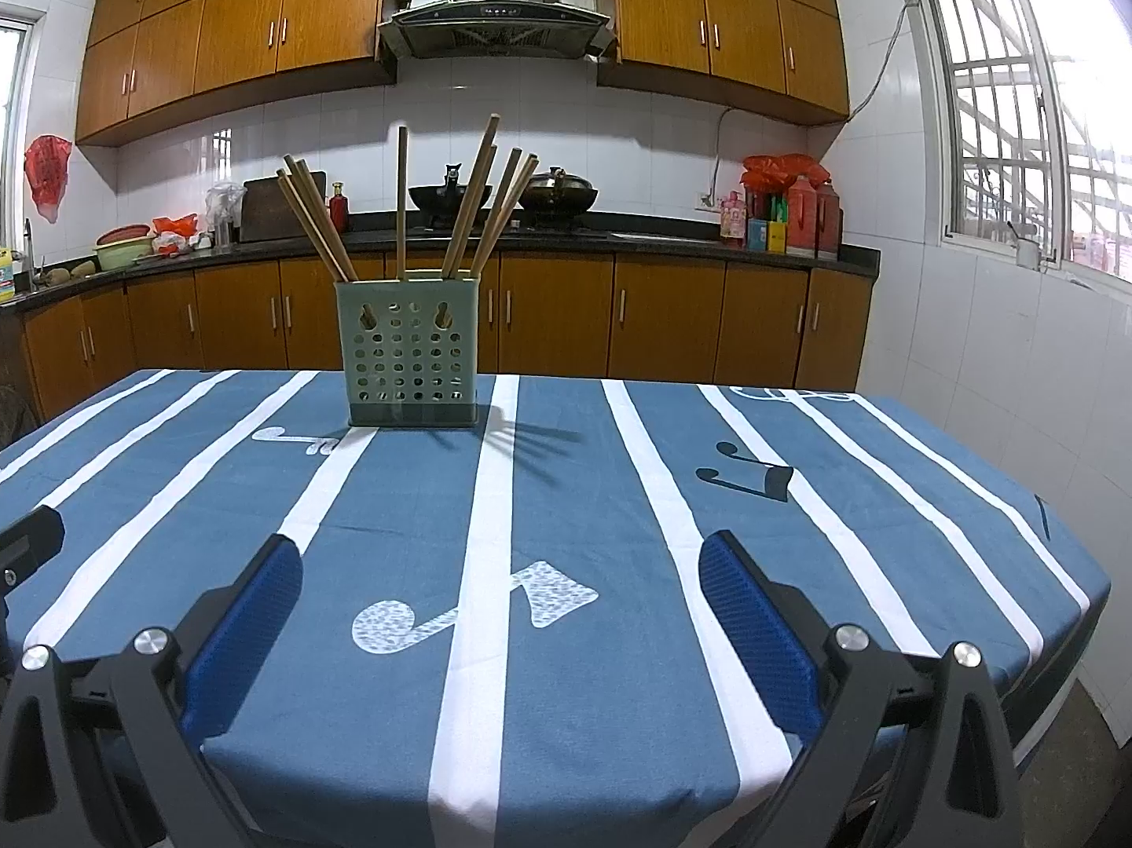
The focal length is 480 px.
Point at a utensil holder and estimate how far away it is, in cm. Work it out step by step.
Location: (409, 334)
Endpoints: (342, 349), (476, 349)
Size in the image = 476 - 342 = 134 px
Real size ≈ 12.8 cm
Distance = focal length * real size / size in the image = 480 * 12.8 / 134 = 45.9 cm
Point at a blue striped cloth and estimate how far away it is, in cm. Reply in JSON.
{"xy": [501, 674], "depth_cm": 20.6}
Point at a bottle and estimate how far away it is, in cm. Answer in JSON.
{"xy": [339, 199], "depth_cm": 188.7}
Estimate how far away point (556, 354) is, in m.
1.645
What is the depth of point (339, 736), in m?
0.165
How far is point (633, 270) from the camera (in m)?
1.541
